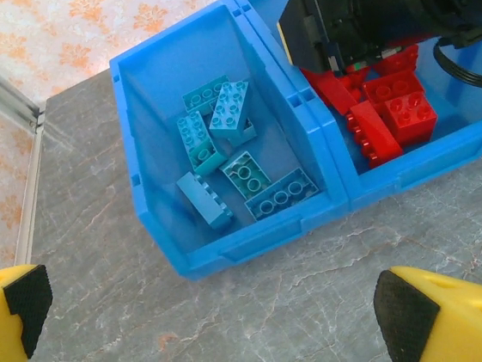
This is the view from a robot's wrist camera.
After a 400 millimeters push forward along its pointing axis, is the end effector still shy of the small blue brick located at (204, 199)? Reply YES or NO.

NO

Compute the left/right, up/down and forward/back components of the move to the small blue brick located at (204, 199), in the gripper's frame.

left by 8 millimeters / down by 110 millimeters / forward by 211 millimeters

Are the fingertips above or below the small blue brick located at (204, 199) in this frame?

below

